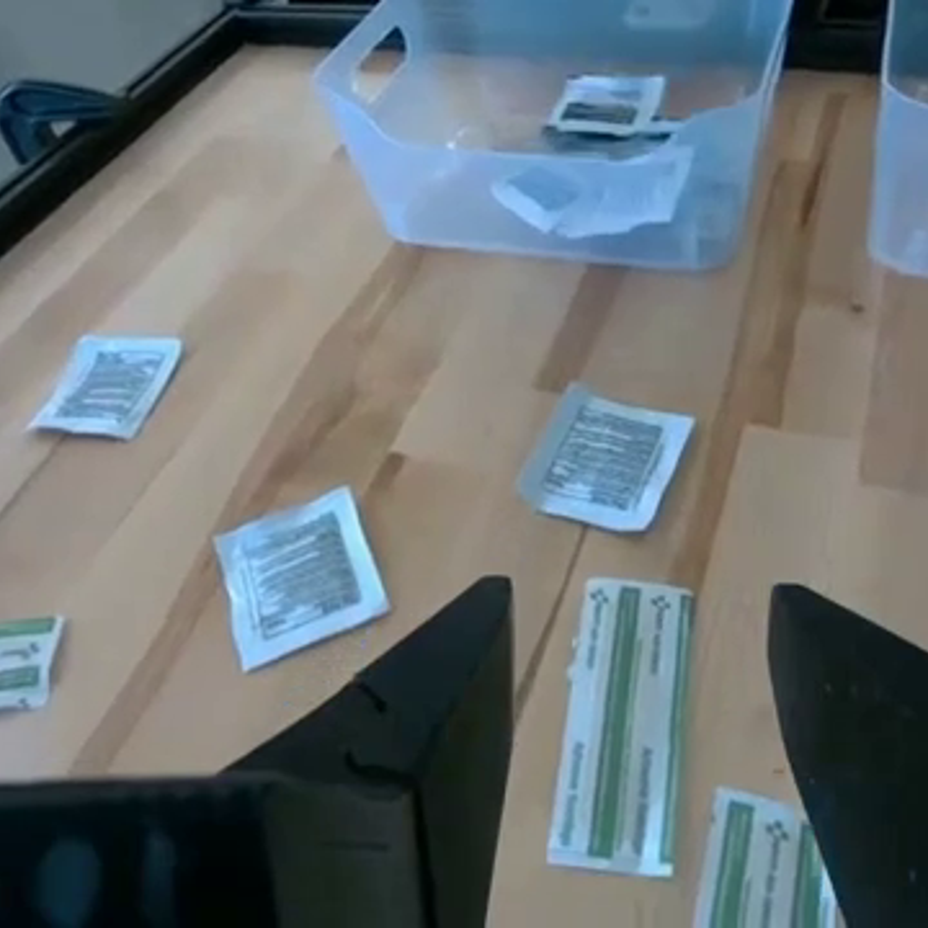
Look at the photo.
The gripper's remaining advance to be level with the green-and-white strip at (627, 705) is 0.115 m.
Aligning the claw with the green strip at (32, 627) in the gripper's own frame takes 0.201 m left and 0.095 m down.
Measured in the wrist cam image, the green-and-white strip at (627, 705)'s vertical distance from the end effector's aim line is 0.096 m down.
